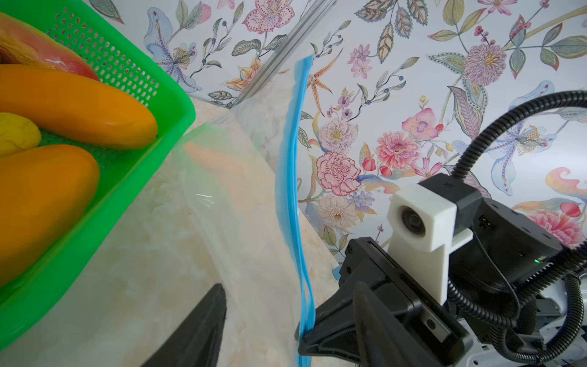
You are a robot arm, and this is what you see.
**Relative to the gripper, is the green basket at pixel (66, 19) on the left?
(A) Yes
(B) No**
(A) Yes

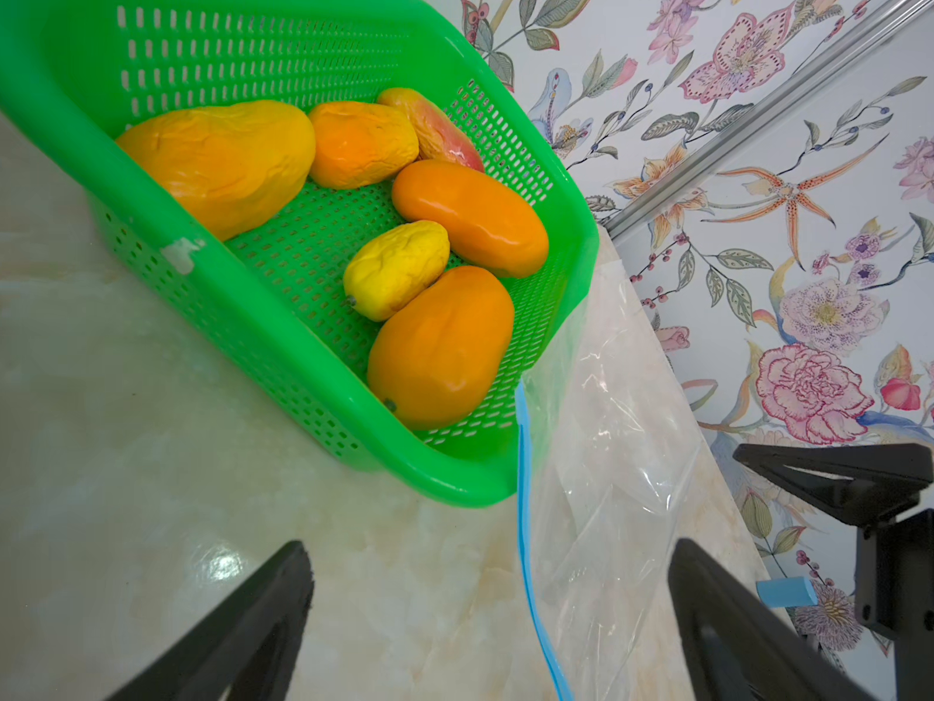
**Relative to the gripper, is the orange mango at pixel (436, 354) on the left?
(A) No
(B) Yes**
(B) Yes

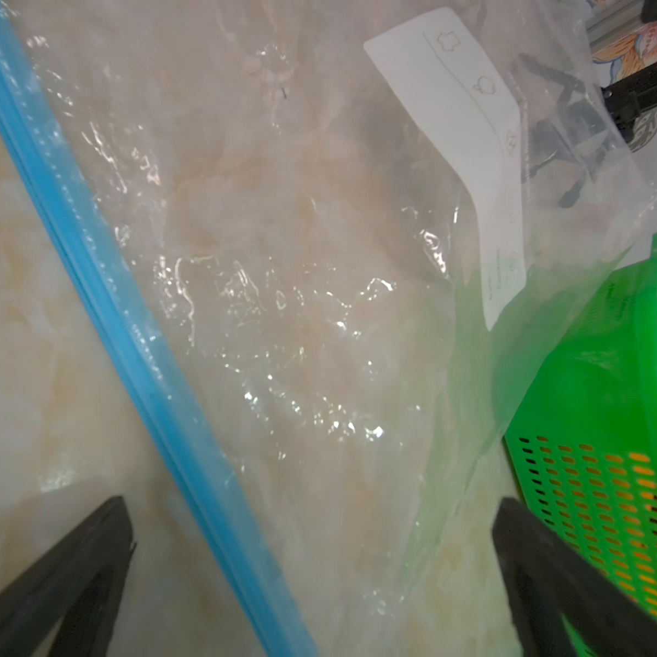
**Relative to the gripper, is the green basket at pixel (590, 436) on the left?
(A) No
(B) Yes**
(A) No

